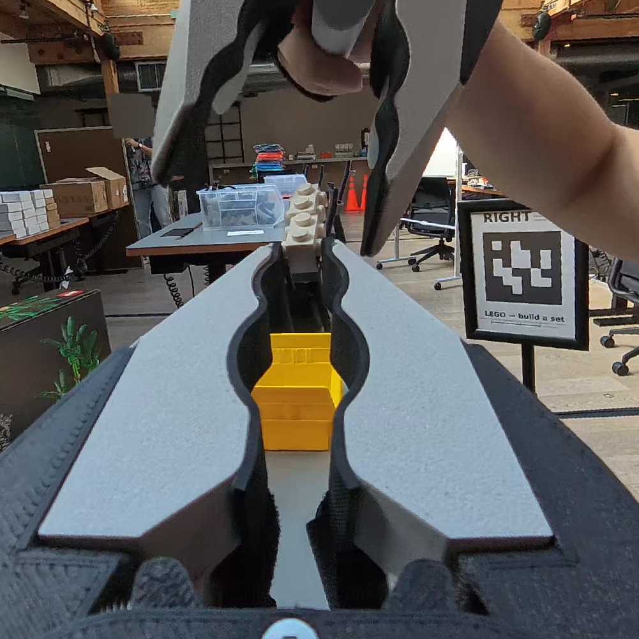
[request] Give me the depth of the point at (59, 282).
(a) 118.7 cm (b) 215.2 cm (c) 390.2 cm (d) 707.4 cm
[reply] (c) 390.2 cm
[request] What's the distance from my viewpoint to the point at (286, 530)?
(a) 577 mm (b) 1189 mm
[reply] (a) 577 mm
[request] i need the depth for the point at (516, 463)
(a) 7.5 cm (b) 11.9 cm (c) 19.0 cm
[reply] (a) 7.5 cm
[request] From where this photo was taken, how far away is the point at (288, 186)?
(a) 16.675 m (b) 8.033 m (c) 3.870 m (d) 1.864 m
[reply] (c) 3.870 m
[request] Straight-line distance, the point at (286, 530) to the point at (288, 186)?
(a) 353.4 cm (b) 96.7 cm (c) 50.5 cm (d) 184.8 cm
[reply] (a) 353.4 cm
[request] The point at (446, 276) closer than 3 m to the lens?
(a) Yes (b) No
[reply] (b) No
